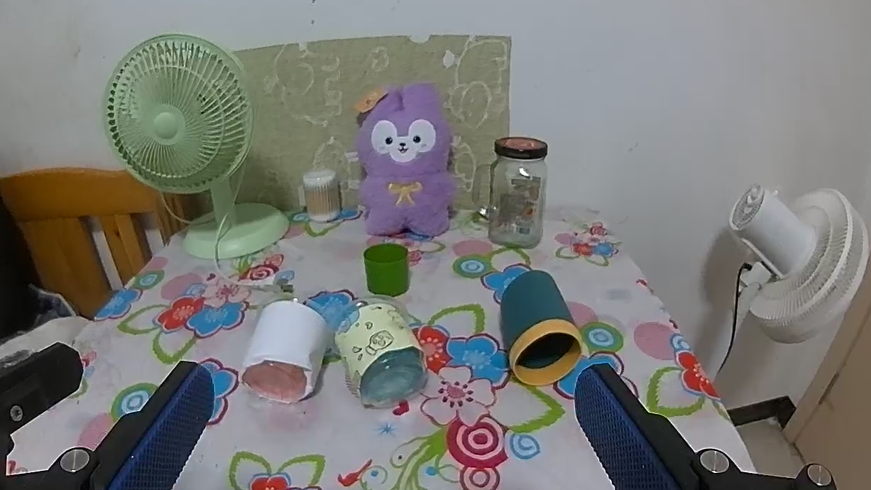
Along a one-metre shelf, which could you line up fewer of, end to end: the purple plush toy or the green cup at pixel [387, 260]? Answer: the purple plush toy
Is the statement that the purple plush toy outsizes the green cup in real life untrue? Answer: no
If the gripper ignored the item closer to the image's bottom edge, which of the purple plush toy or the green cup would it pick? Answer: the purple plush toy
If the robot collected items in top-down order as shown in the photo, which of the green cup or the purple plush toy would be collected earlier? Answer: the purple plush toy
